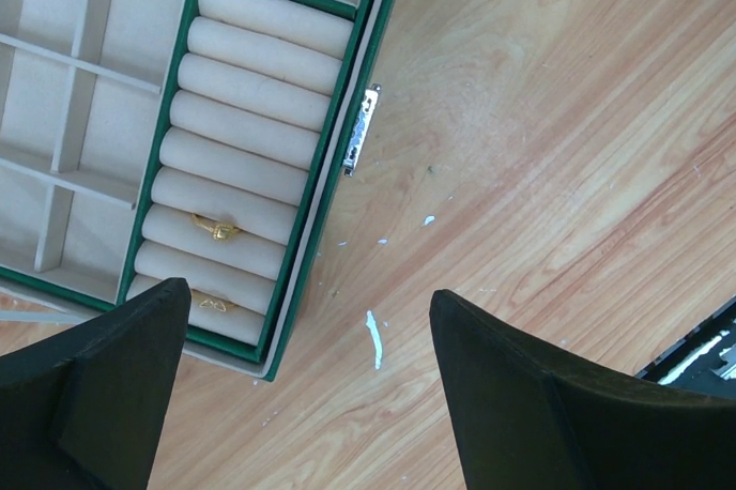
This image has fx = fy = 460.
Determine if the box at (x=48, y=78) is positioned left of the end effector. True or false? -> true
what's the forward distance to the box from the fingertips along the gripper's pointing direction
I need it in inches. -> 4.0 inches
